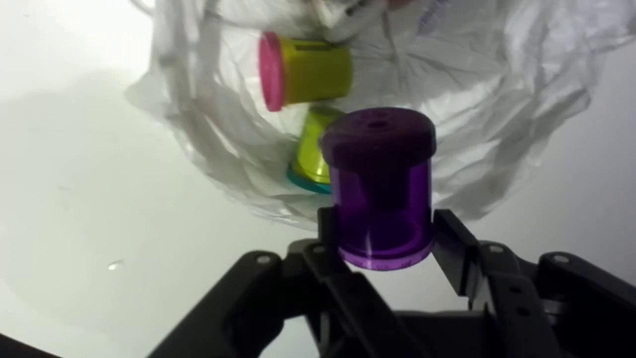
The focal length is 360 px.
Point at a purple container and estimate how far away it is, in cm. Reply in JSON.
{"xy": [379, 188], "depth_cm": 14.5}
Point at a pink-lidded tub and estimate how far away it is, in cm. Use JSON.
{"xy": [316, 72], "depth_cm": 22.9}
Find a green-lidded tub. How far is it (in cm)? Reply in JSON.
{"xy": [312, 153], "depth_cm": 25.4}
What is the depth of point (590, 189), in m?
0.41
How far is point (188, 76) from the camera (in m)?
0.24
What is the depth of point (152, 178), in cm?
29.8
